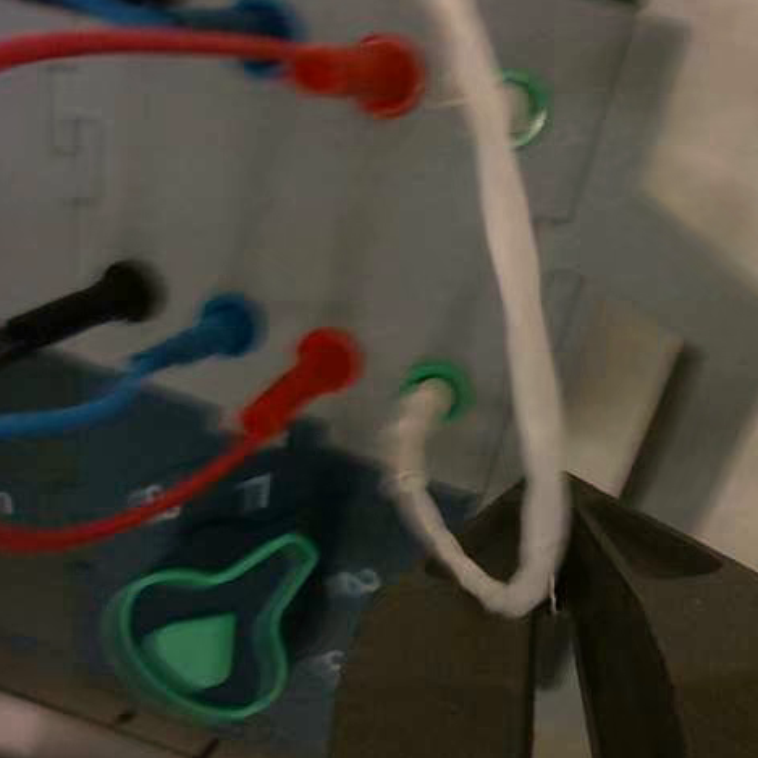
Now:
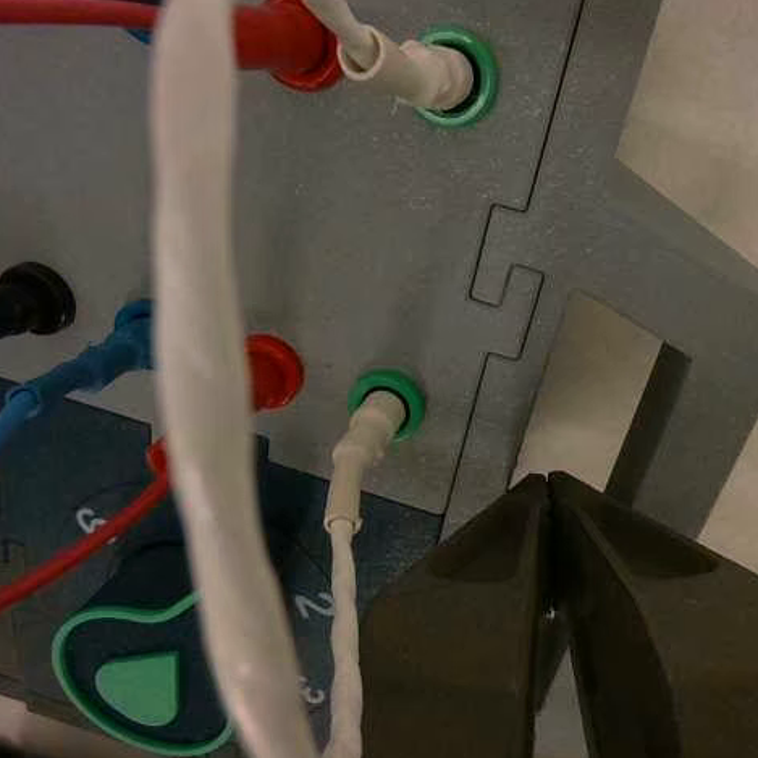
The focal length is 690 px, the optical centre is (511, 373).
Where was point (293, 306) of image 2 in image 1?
[359, 302]
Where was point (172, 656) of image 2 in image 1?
[228, 617]
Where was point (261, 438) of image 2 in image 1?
[322, 422]
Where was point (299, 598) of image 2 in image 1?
[343, 575]
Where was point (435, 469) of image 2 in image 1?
[475, 453]
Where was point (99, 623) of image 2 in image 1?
[166, 586]
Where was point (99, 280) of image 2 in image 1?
[188, 277]
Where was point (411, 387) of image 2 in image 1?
[460, 376]
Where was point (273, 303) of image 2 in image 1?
[339, 300]
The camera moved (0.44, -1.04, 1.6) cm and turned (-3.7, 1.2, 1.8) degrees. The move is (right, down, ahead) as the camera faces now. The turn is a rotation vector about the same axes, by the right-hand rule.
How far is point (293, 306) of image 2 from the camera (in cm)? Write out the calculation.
In image 1: (359, 302)
Lens distortion: small
Without the rotation = (359, 302) rotated by (3.7, -1.2, -1.8) degrees = (339, 261)
Shift in x = 339 − 293 = 46 px
Pixels from centre = 339 − 511 = -172 px
Depth = (focal length × move right − pixels from centre × move ahead) / shift = (690 × 0.44 − (-172) × 1.6) / 46 = (303.6 − (-275.2)) / 46 = 578.8 / 46 = 12.6 cm
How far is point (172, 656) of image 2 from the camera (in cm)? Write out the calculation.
In image 1: (228, 617)
Lens distortion: small
Without the rotation = (228, 617) rotated by (3.7, -1.2, -1.8) degrees = (224, 579)
Shift in y = 579 − 656 = -77 px
Pixels from centre = 579 − 373 = 206 px
Depth = (focal length × move down − pixels from centre × move ahead) / shift = (690 × (-1.04) − 206 × 1.6) / (-77) = (-717.6 − 329.6) / (-77) = -1047.2 / (-77) = 13.6 cm
